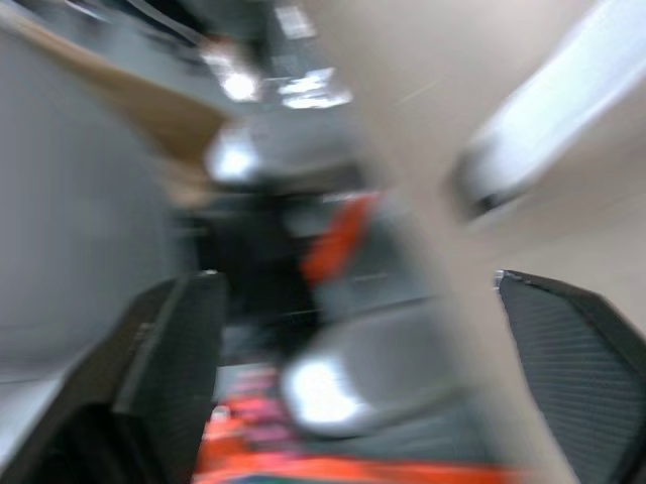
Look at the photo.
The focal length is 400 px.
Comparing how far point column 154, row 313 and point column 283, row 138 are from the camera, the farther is point column 283, row 138.
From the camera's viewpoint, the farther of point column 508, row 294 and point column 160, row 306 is point column 508, row 294.
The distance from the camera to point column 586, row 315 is seven centimetres.
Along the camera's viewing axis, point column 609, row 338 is six centimetres out.
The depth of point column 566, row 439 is eight centimetres.
